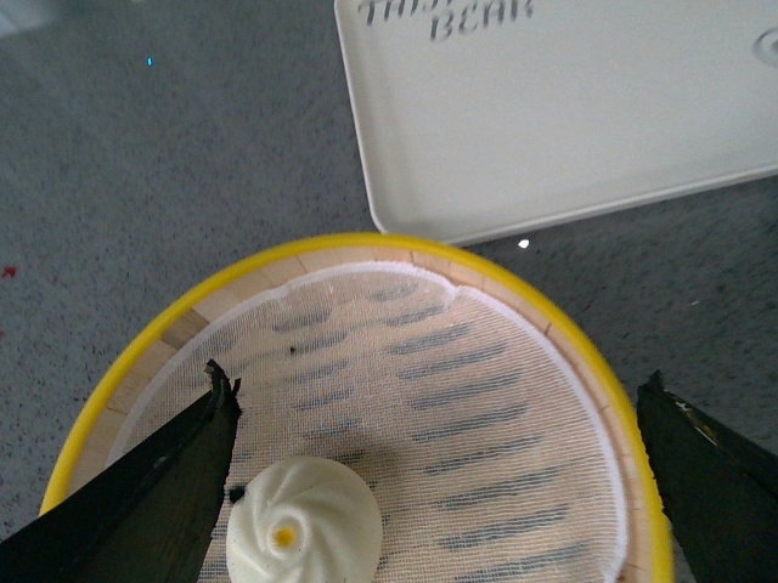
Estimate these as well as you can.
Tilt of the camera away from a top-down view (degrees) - 30°
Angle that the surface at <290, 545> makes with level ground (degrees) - 1°
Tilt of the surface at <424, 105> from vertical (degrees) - 89°
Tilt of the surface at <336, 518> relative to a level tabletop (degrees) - 37°
